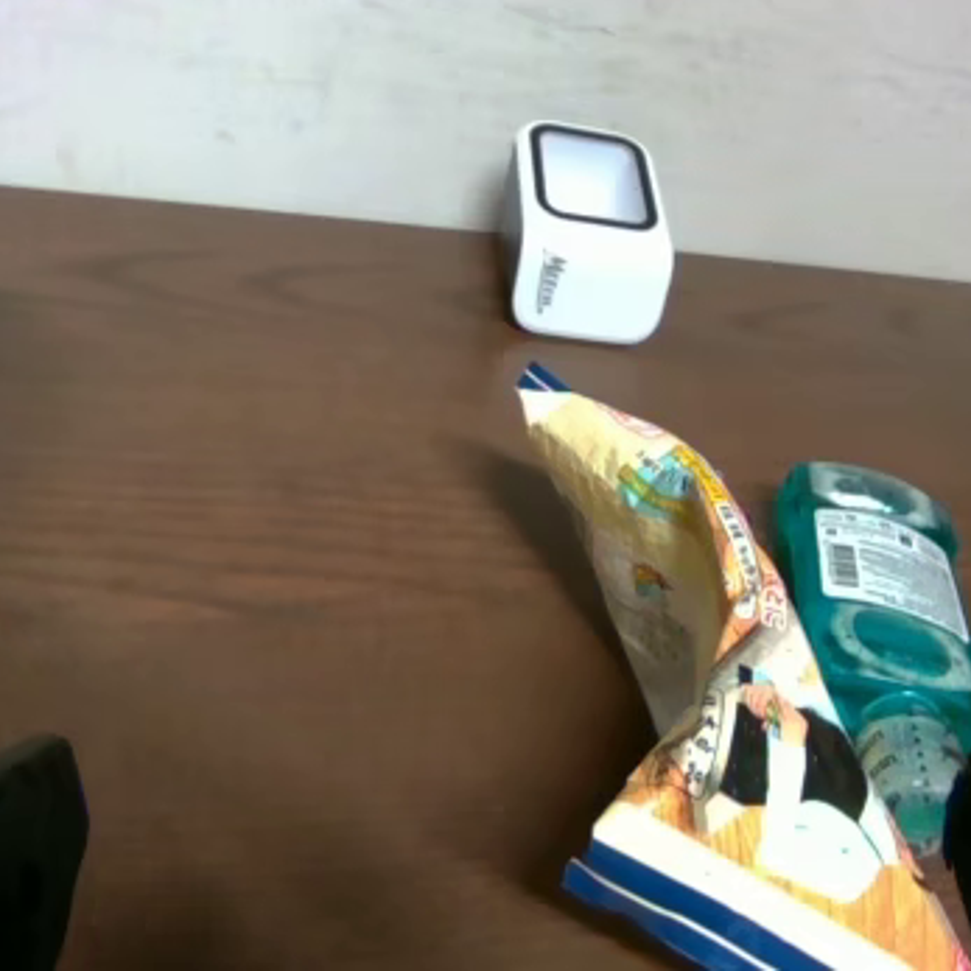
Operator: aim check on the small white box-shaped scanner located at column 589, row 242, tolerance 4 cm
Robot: no
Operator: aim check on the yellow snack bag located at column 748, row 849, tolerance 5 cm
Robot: no
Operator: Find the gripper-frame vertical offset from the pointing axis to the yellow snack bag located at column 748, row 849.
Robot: 9.2 cm down
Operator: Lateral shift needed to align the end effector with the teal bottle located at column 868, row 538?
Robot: 14.4 cm right
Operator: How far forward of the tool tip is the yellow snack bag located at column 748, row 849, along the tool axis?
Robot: 7.3 cm
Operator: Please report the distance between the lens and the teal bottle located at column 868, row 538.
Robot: 36.3 cm
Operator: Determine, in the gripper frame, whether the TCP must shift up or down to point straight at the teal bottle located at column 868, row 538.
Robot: down
